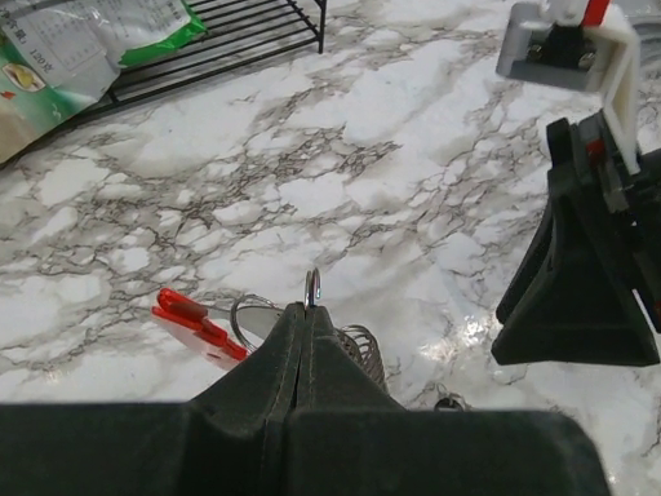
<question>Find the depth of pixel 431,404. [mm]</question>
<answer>364 mm</answer>
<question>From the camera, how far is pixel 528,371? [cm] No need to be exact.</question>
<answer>38 cm</answer>
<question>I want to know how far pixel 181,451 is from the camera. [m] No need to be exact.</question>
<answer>0.03 m</answer>
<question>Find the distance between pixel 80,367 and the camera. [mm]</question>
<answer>354 mm</answer>
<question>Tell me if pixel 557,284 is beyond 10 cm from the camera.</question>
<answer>Yes</answer>
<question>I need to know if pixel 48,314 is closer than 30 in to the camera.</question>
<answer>Yes</answer>
